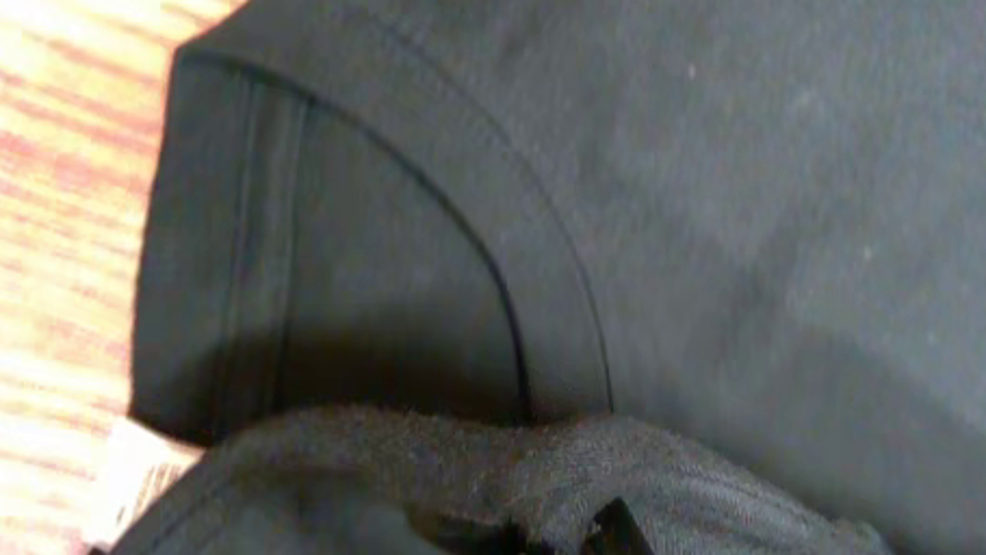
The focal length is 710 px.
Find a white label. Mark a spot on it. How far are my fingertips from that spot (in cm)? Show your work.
Where the fingertips would meet: pixel (571, 516), depth: about 9.5 cm
White label: pixel (150, 460), depth: about 14.6 cm
Forward = object depth - fingertip depth = 14.6 - 9.5 = 5.1 cm
Right of the fingertips: about -8.8 cm
Down from the fingertips: about 0.7 cm
Distance = sqrt(forward^2 + right^2 + down^2) = sqrt(5.1^2 + (-8.8)^2 + 0.7^2) = 10.2 cm
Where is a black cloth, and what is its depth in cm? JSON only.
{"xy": [761, 159], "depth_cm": 17.7}
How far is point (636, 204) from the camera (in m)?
0.170
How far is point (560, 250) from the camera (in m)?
0.165
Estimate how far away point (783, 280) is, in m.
0.181
